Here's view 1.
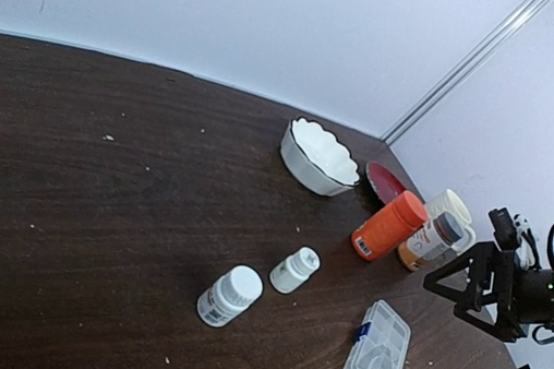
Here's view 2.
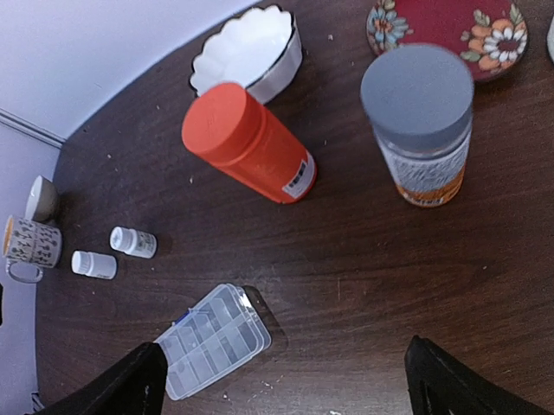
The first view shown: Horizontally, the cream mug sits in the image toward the right.
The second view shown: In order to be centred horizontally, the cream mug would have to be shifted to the right.
